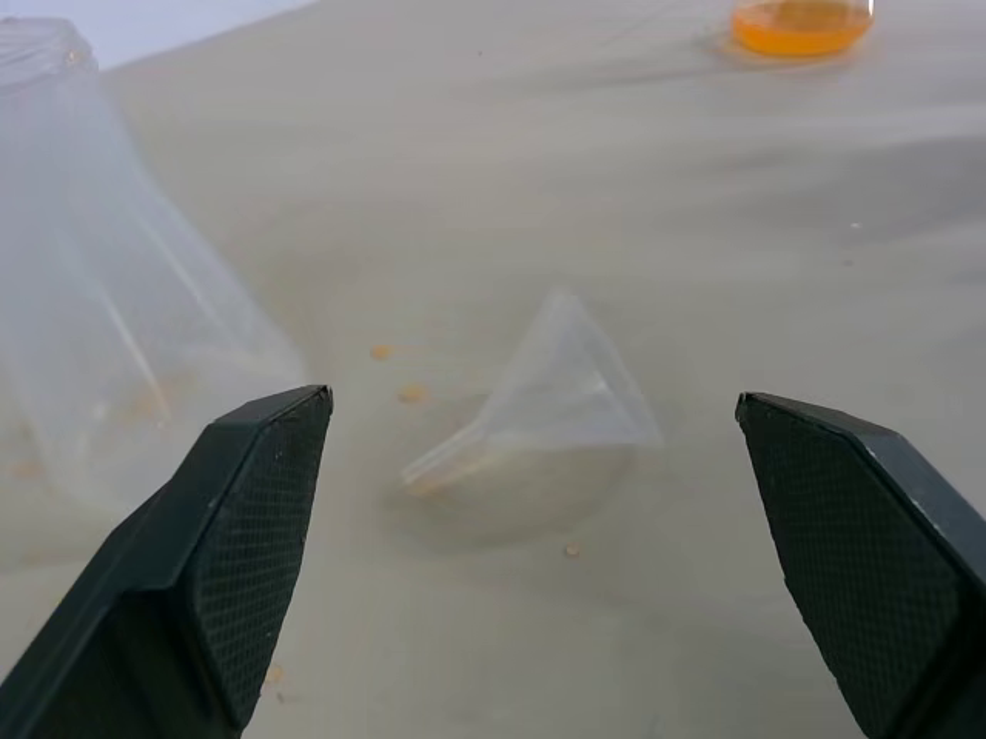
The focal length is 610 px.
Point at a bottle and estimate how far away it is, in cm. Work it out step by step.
Pixel: (768, 26)
Endpoints: (732, 27), (868, 27)
Apparent span = 868 − 732 = 136 px
True span ≈ 9.2 cm
Distance = focal length × true span ÷ apparent span = 610 × 9.2 ÷ 136 = 41.3 cm
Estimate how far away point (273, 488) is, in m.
0.075
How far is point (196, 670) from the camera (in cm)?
6.0
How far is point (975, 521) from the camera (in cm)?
6.2
